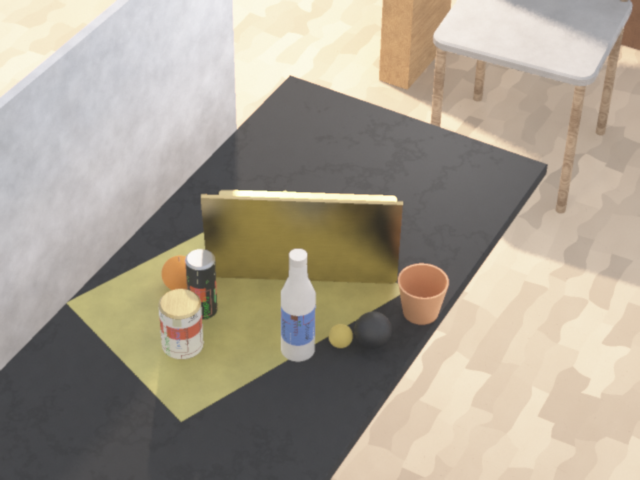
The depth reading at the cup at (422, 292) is 2.77 metres.
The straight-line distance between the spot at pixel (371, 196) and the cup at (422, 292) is 0.29 metres.
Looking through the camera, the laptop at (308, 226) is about 2.69 metres away.
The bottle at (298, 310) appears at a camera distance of 2.58 metres.
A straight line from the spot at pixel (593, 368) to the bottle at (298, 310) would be 1.33 metres long.
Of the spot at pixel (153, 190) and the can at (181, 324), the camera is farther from the spot at pixel (153, 190).
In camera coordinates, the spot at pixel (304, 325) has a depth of 2.60 metres.
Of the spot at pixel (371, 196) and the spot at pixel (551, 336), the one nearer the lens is the spot at pixel (371, 196).
